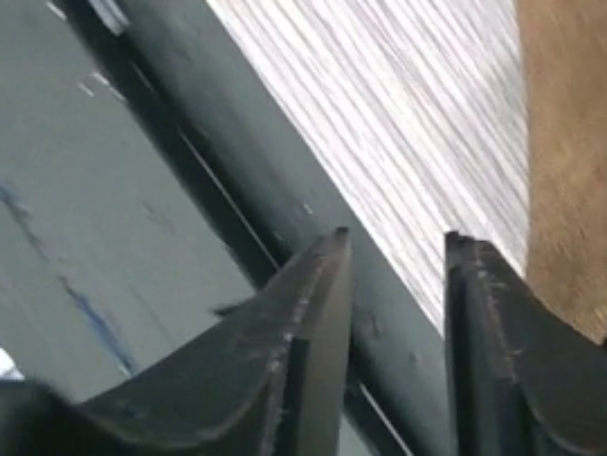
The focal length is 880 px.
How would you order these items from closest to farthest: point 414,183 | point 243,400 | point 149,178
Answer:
point 243,400
point 414,183
point 149,178

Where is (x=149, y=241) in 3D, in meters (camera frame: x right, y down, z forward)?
(-0.044, 0.003, 0.268)

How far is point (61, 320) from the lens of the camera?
0.973 ft

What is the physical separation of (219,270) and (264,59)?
2.62 inches

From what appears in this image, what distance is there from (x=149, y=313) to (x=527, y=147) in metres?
0.133

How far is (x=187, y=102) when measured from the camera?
0.826 feet

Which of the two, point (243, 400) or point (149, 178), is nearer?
point (243, 400)

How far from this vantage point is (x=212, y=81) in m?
0.243

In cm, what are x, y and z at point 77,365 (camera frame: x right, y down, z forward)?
(-7.2, 4.4, 30.1)

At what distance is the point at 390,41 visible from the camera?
20.7 centimetres

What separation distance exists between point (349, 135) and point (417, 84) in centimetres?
2.4

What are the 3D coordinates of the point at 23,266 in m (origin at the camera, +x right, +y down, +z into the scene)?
(-0.088, 0.011, 0.295)

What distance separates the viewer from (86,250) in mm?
281

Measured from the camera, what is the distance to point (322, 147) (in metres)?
0.228

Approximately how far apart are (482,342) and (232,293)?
170 mm

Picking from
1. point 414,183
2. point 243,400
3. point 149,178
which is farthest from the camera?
point 149,178

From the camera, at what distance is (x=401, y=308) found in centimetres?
23.8

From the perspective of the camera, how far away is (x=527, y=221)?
20.8cm

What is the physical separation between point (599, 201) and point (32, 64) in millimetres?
169

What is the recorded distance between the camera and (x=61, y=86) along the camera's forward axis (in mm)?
261

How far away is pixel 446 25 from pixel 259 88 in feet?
0.189
